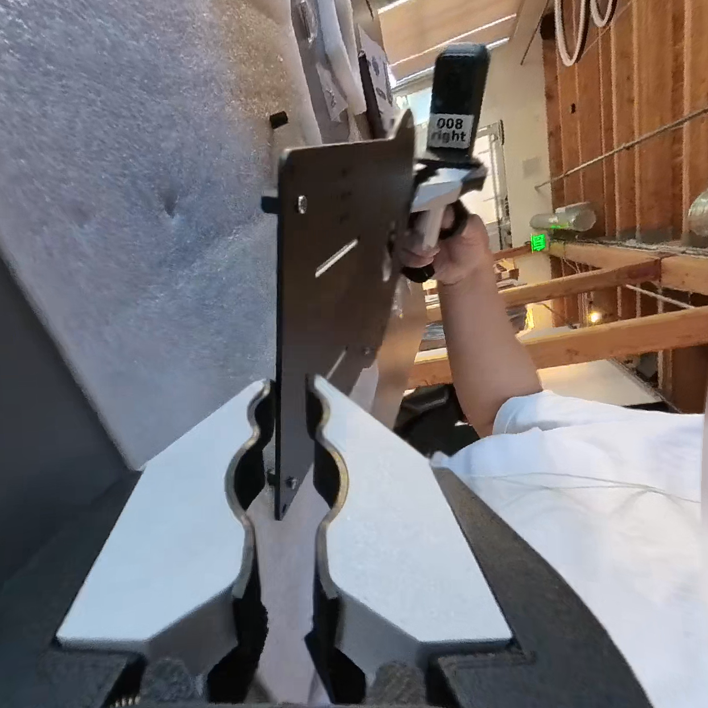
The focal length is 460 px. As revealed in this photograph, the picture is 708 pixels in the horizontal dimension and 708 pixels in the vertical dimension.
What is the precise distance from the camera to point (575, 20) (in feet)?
19.360

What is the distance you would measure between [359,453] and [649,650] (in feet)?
0.678

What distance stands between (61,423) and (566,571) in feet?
0.839

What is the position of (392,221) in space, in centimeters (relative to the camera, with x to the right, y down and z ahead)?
(1.9, -7.0, 27.3)

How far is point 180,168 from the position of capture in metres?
0.159

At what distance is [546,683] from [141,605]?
2.23 inches

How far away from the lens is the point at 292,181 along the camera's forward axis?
5.09 inches

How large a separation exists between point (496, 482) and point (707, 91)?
5.596m

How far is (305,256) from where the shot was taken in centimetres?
14.8

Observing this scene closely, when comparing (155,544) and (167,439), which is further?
(167,439)

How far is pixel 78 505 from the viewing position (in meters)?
0.089

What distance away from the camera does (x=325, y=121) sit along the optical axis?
40.5 centimetres

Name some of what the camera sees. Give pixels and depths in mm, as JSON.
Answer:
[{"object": "black plate", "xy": [333, 279], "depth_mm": 184}, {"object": "foam sheet", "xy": [79, 124], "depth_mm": 115}]

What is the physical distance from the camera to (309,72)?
38.6 centimetres

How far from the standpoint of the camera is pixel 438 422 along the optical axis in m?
2.245

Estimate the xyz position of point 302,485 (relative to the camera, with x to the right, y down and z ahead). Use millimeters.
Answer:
(-25, 64, 209)
